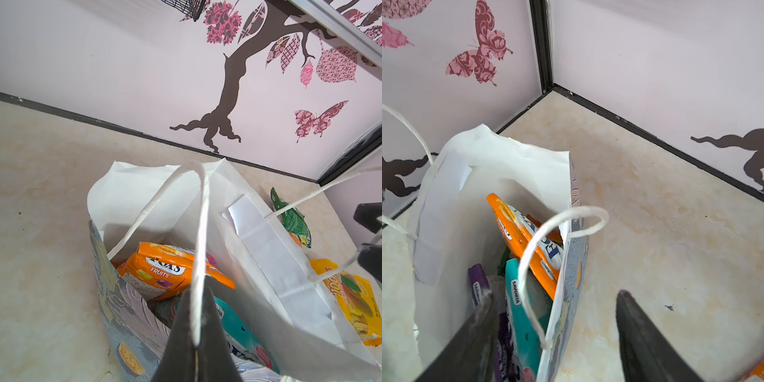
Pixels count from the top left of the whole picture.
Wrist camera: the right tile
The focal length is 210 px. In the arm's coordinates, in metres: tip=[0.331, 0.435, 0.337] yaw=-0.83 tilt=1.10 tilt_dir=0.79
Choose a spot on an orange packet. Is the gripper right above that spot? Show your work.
Orange packet: pixel (520, 228)
Where the gripper would land: (564, 324)
Offset right in the image ≈ -0.048 m
Offset up in the image ≈ 0.088 m
Image right, in the arm's axes = (cos(yaw), sin(yaw)) = (cos(-0.83), sin(-0.83)) = (0.675, -0.738)
Image up, in the arm's axes = (-sin(yaw), cos(yaw)) = (0.738, 0.675)
Move = offset right × image right + offset up × image up = -0.048 × (0.675, -0.738) + 0.088 × (0.738, 0.675) = (0.033, 0.095) m
Target = tip + move = (0.331, 0.435) + (0.033, 0.095) = (0.364, 0.530) m
Distance to move = √(0.033² + 0.095²) = 0.101 m
Lined up (within 0.02 m)? 0.101 ≥ 0.02, so no
